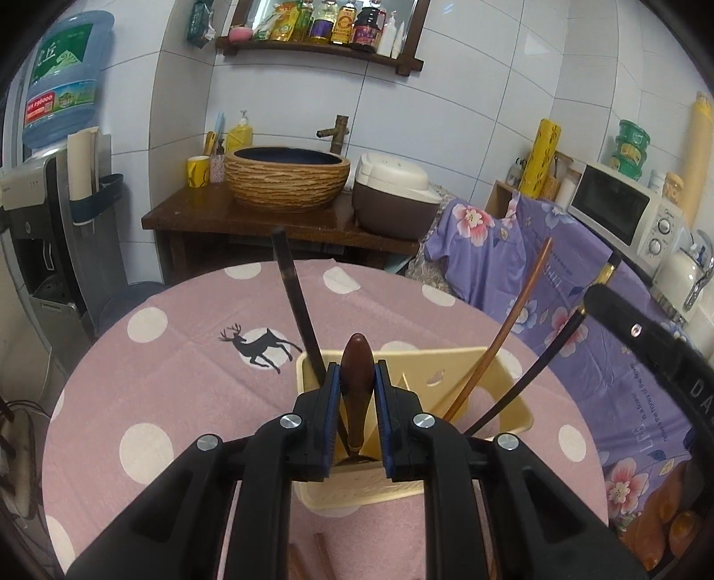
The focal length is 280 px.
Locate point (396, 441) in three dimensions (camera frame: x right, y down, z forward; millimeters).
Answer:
(11, 43, 74)

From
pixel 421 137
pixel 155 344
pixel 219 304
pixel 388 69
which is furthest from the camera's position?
pixel 421 137

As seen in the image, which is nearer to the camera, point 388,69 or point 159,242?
point 159,242

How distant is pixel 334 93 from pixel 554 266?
982mm

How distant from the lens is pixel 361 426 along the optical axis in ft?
0.396

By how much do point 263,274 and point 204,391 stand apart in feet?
0.797

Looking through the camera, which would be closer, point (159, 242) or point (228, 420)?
point (228, 420)

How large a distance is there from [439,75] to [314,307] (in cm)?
102.7

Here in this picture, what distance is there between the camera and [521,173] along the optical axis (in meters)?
0.944

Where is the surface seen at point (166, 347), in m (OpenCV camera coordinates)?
(-0.247, 0.062, 0.287)

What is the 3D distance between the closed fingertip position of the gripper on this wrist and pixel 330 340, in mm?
241

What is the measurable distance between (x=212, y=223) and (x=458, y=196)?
99.5cm

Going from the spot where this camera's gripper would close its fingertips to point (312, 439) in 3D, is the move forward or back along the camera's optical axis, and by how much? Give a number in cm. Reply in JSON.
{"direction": "back", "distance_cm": 5.6}

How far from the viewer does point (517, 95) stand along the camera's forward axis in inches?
31.44

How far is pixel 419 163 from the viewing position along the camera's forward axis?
3.301 feet

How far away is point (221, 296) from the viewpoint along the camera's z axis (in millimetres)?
387

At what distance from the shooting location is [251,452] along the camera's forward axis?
63 millimetres

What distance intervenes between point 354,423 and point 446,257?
659 millimetres

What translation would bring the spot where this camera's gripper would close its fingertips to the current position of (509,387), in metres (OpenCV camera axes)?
(0.106, 0.027, 0.032)

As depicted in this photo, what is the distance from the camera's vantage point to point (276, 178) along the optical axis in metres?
0.594

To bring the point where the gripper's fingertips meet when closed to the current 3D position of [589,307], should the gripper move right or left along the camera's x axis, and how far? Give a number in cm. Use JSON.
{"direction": "right", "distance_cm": 12.1}

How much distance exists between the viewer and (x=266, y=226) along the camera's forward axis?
0.632 m

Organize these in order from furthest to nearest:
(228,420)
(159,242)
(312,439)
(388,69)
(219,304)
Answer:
(388,69) > (159,242) > (219,304) > (228,420) > (312,439)

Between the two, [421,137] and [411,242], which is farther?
[421,137]

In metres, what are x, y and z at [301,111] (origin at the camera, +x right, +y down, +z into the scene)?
(-0.209, -0.697, 0.828)

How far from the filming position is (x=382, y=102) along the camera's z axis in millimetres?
837

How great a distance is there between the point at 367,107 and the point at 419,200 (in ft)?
1.803
